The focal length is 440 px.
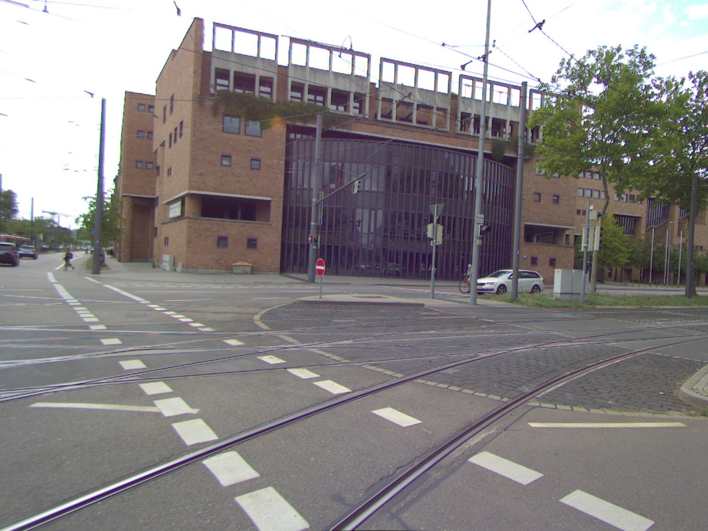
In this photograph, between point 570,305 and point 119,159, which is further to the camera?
point 119,159

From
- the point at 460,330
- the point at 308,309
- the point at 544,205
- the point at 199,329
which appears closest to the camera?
the point at 199,329

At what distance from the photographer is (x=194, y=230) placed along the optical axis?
36967mm

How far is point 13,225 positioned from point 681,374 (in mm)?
83661

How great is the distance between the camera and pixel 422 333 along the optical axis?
940 cm

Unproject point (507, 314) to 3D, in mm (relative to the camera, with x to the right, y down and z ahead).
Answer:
(4946, 1527, 13760)

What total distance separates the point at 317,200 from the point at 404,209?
10.5 m

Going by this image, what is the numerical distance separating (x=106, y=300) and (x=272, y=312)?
5432 mm

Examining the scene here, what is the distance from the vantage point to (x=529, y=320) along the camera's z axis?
12.6 m

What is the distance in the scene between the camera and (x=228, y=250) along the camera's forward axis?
3768 centimetres

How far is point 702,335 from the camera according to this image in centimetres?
1079

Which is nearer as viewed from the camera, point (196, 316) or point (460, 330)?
point (460, 330)

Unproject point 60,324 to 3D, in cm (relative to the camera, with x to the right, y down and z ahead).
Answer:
(-595, 115, 919)

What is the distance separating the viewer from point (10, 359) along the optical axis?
622 centimetres

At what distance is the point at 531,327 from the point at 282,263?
30.3 m

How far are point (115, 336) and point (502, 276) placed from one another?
64.8ft

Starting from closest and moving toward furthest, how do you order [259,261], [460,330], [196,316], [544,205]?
[460,330], [196,316], [259,261], [544,205]

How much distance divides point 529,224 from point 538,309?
3574 centimetres

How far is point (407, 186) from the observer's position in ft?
127

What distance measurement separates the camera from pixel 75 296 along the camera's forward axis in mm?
14528

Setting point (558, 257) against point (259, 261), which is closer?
point (259, 261)

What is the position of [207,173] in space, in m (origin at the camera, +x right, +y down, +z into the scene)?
(-12.13, -7.38, 37.10)

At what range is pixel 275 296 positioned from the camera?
55.1 feet
